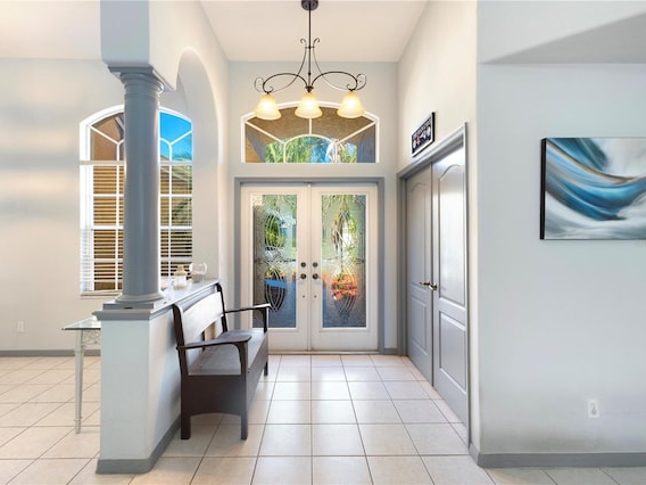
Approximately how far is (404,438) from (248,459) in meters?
1.09

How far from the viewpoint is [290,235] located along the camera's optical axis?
4.33m

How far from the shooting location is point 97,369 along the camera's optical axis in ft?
12.1

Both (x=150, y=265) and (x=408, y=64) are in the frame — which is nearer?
(x=150, y=265)

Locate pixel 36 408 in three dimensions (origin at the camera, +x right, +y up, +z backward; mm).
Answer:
(-2405, -1389, -2838)

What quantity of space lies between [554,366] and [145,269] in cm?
268

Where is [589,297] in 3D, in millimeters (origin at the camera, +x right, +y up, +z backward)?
(1678, -347, -2250)

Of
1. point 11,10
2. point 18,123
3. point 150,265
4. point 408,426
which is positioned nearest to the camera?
point 150,265

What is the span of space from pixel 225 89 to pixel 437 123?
2.48 metres

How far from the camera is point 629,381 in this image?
2267 millimetres

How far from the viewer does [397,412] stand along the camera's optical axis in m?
2.85

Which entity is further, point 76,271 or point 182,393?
point 76,271

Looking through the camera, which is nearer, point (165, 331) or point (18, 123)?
point (165, 331)

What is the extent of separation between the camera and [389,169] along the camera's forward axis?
426 cm

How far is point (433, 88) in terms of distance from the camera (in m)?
3.01

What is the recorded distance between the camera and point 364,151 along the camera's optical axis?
4.38m

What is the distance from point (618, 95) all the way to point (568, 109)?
0.33 m

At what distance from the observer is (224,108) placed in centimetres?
396

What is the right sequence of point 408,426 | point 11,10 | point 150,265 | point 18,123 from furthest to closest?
point 18,123
point 11,10
point 408,426
point 150,265

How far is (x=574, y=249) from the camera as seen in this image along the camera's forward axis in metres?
2.24

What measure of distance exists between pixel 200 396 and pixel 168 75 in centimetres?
226

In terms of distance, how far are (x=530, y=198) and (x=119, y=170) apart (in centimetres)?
443

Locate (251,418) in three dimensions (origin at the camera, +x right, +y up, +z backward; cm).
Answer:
(-56, -139, -272)
